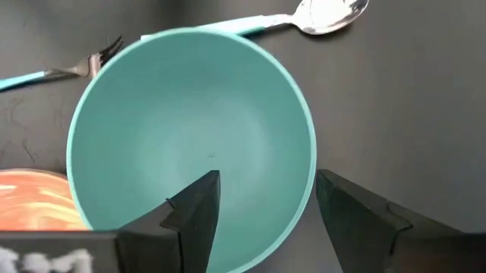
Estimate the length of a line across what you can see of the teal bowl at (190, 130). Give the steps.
True size ~ 14.6 cm
Opposite edges: (67, 173), (314, 133)
Apparent size = sqrt((314 - 67)**2 + (173 - 133)**2) = 250 px
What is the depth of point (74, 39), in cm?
23.8
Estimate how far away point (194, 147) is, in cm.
20.9
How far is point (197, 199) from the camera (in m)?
0.07
